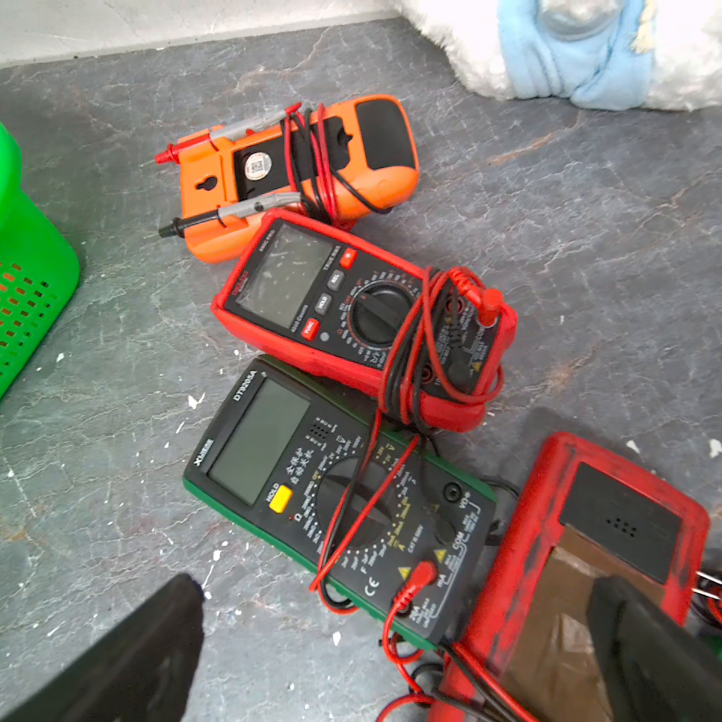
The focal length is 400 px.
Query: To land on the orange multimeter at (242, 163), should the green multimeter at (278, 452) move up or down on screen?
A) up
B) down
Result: A
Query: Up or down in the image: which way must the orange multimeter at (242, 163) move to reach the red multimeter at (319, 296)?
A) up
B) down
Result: B
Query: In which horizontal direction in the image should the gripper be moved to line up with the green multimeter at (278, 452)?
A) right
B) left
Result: B
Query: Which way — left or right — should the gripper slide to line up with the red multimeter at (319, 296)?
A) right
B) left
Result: B
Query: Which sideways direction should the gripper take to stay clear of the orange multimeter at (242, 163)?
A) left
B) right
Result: B
